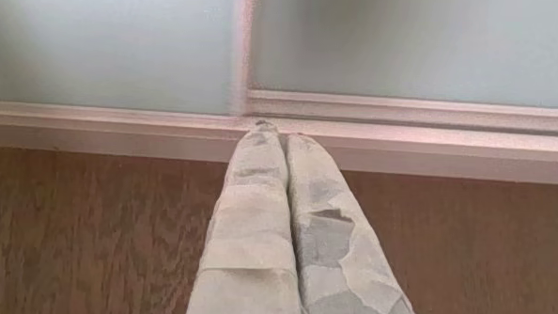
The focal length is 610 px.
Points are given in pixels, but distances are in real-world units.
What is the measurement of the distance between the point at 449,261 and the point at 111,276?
43.1 centimetres

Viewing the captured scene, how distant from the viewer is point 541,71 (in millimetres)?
663

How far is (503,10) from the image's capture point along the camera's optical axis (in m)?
0.585

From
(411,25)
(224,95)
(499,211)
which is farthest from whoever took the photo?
(499,211)

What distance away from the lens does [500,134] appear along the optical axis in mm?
775

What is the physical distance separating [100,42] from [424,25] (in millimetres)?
330

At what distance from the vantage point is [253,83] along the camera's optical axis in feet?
2.268

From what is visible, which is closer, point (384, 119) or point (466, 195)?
point (384, 119)

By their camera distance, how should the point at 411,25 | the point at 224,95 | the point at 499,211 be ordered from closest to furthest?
the point at 411,25 < the point at 224,95 < the point at 499,211

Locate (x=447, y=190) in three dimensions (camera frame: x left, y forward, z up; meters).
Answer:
(-0.227, 0.844, -0.047)

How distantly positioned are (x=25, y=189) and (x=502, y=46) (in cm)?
59.0

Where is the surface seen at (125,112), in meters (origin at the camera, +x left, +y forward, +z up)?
(0.195, 0.746, 0.056)

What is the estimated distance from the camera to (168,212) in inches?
30.37

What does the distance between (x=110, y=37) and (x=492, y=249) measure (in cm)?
54.9

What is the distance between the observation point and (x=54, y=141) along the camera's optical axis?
77.8 cm

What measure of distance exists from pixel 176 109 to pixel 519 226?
0.479 metres

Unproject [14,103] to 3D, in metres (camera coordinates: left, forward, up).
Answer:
(0.333, 0.733, 0.067)

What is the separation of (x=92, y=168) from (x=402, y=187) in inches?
16.52

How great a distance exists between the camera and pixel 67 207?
75.8 centimetres

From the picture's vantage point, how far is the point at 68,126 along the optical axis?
2.466ft

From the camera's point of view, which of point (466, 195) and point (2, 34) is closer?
point (2, 34)

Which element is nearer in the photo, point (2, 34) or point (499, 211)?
point (2, 34)

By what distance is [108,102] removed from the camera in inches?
28.89
